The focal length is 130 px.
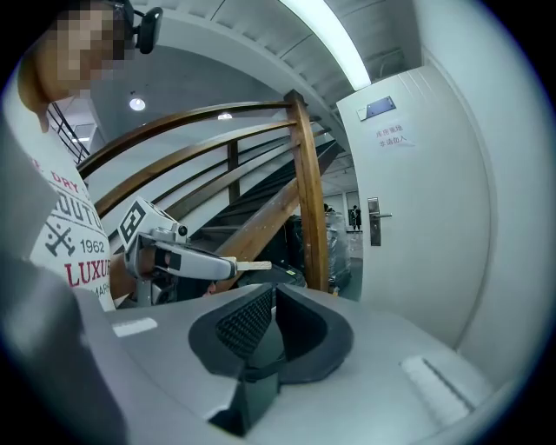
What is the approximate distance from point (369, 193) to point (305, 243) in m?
0.654

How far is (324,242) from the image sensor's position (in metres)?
1.094

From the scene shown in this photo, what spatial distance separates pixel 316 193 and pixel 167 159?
100.3 centimetres

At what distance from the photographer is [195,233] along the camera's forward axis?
1.514 metres

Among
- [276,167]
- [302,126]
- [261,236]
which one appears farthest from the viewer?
[276,167]

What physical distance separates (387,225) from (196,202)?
44.64 inches

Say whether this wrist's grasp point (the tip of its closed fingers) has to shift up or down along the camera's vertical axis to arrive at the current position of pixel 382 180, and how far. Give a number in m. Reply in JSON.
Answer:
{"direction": "up", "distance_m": 0.333}

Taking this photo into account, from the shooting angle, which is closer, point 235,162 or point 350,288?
point 350,288

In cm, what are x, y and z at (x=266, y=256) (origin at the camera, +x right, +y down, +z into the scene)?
(-12.6, 40.5, 145.0)

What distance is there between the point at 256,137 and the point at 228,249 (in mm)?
2523

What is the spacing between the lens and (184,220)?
1.635 metres

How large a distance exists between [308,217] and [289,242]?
25.69 inches

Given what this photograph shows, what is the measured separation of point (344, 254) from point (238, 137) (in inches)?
70.61

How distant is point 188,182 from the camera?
5.476 feet

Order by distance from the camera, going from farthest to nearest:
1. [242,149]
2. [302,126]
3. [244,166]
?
[242,149] → [302,126] → [244,166]

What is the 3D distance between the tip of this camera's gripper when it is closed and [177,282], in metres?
0.158

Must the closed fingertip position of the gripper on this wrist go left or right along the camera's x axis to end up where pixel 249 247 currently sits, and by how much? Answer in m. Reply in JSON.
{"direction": "left", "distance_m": 0.161}

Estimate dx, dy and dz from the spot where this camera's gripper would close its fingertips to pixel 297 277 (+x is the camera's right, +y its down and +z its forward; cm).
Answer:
(13.8, 31.7, 70.6)

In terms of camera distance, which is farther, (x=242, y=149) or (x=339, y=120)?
(x=242, y=149)

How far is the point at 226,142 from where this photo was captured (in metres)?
0.595

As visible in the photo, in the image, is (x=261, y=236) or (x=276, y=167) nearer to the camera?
(x=261, y=236)

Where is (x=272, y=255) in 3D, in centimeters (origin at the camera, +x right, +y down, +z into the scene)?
(-5.9, 40.6, 149.4)

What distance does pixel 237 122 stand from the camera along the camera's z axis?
2.116m

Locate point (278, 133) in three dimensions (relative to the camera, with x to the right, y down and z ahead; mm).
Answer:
(25, -2096, 2804)

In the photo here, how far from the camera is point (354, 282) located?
1.800 meters

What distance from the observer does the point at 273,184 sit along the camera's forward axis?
5.149ft

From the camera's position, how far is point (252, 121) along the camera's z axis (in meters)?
2.292
